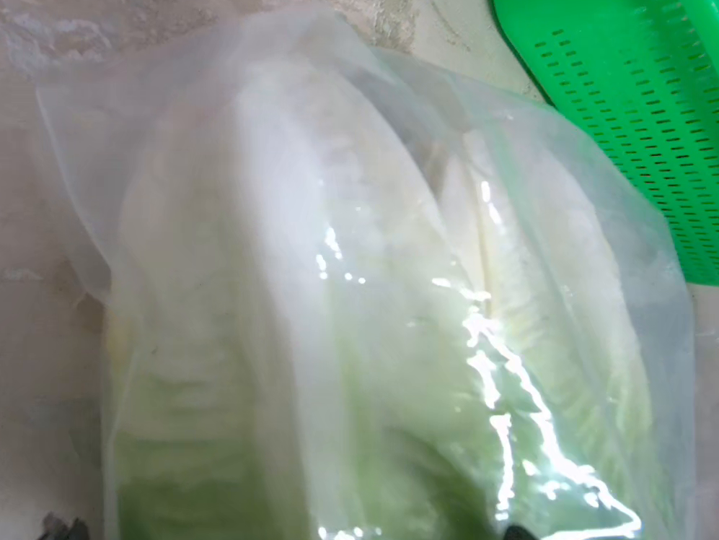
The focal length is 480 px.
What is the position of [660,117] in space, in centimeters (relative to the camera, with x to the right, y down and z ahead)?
(16.4, -8.0, 29.9)

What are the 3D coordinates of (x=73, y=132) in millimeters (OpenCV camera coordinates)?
(-86, -38, 134)

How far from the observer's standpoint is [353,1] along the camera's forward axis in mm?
218

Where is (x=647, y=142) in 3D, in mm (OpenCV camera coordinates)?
(168, -71, 318)

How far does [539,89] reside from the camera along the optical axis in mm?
322

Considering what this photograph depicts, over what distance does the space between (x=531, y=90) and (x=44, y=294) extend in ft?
0.950

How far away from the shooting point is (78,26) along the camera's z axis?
5.40 inches

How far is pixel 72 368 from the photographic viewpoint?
129 mm

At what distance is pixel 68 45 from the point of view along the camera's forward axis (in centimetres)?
13.5

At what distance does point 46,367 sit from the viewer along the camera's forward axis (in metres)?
0.124

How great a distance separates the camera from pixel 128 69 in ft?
0.480

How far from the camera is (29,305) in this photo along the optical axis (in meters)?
0.122

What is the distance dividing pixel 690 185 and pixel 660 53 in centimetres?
10.4

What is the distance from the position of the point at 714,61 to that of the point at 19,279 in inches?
11.36

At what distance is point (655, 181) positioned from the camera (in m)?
0.346
